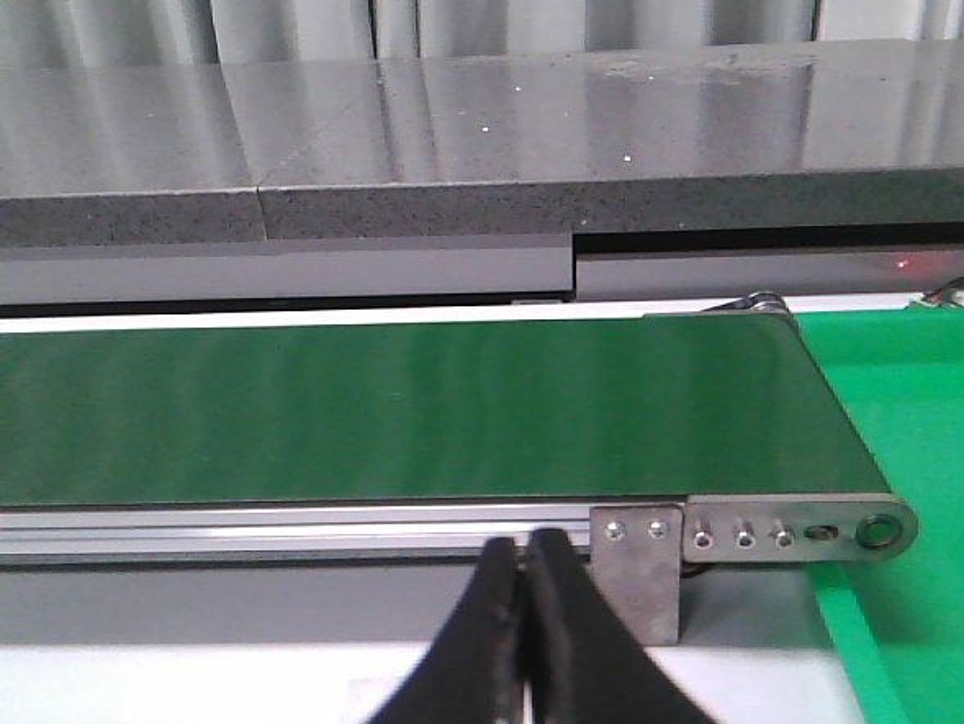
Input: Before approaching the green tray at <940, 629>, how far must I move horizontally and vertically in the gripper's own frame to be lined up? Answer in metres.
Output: right: 0.160 metres and down: 0.134 metres
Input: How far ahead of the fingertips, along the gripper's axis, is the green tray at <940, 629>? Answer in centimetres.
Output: 16.5 centimetres
